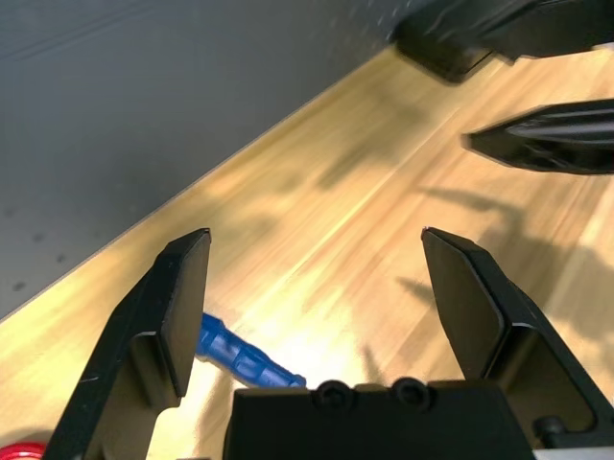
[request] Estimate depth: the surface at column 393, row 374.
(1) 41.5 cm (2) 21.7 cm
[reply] 2
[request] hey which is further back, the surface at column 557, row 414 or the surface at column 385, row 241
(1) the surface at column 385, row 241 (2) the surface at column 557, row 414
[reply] 1
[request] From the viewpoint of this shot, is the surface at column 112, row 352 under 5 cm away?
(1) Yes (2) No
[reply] 2
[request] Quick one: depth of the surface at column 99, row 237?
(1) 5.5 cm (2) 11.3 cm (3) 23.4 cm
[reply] 3
